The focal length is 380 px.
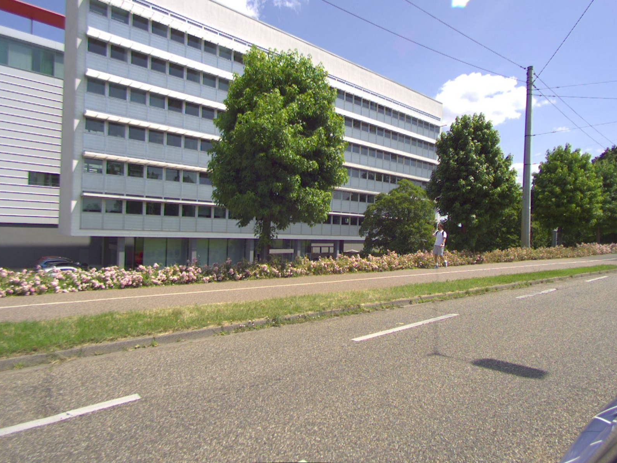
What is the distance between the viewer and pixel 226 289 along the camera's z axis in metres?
9.28

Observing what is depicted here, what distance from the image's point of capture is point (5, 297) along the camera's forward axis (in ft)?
26.5

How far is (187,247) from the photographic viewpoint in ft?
135

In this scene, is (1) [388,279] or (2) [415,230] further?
(2) [415,230]

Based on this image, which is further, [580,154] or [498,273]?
[580,154]

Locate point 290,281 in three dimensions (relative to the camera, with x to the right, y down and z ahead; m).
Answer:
(-0.51, 1.39, 11.09)

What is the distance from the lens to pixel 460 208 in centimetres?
1904

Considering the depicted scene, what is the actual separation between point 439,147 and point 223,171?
1382 cm

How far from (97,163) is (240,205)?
28.1m

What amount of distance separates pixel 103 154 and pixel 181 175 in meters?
7.73

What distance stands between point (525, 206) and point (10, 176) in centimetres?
5127

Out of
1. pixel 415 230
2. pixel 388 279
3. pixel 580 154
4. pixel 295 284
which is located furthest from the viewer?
pixel 415 230

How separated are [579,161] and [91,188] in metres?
38.5

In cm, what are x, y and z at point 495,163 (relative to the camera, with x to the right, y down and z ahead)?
(932, -326, 1929)

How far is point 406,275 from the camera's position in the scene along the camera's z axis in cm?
1297

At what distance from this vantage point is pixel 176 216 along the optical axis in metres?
38.4

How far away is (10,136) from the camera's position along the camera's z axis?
42.7 m

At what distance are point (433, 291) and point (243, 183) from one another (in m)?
6.38

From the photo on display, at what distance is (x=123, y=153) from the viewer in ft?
115

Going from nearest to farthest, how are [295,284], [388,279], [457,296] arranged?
[457,296] → [295,284] → [388,279]

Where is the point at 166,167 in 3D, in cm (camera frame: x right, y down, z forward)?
(-1413, -612, 3766)

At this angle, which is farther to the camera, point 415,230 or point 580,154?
point 415,230

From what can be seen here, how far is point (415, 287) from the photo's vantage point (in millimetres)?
9921
